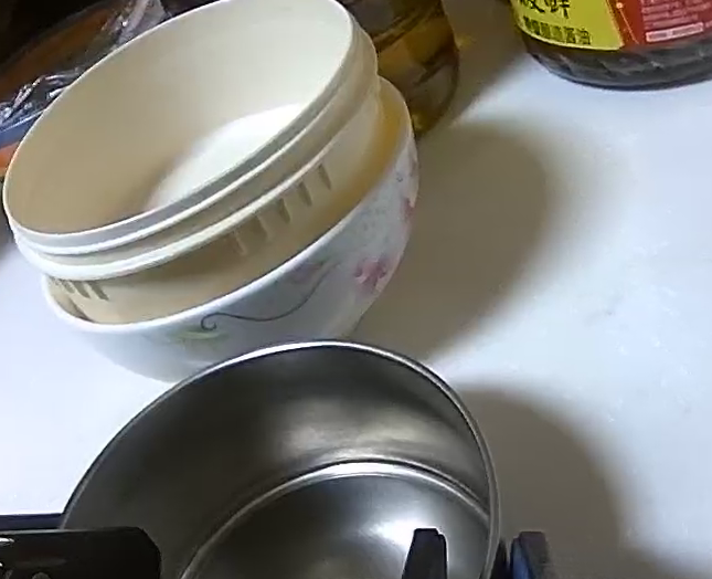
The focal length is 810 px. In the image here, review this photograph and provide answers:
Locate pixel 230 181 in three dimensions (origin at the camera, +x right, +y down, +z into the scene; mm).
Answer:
(-29, -25, 190)

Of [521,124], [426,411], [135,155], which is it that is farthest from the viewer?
[521,124]

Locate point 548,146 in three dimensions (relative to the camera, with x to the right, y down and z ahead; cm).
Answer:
(7.3, -5.6, 31.0)

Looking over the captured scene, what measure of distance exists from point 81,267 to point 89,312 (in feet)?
0.06

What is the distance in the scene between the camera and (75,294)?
0.22 metres

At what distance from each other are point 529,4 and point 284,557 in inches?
9.34

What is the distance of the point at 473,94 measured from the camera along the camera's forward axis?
356mm

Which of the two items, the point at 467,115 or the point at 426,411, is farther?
the point at 467,115

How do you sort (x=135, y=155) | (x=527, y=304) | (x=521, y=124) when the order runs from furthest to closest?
(x=521, y=124)
(x=135, y=155)
(x=527, y=304)

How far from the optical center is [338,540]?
7.40 inches

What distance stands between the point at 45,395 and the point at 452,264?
170mm

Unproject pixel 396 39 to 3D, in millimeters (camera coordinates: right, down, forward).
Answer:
(14, -99, 317)

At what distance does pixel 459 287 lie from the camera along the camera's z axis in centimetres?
27.1

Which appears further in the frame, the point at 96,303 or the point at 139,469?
the point at 96,303

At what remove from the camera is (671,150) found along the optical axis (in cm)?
28.4

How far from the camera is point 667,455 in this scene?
0.653 ft

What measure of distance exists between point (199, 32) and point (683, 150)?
0.18 metres

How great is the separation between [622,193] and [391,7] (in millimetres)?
116

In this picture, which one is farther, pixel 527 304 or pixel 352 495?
pixel 527 304

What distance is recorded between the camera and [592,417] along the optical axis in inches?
8.55

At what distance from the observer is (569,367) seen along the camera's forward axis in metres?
0.23

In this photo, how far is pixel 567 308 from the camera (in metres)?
0.25

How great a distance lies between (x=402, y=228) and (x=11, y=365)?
0.667 ft
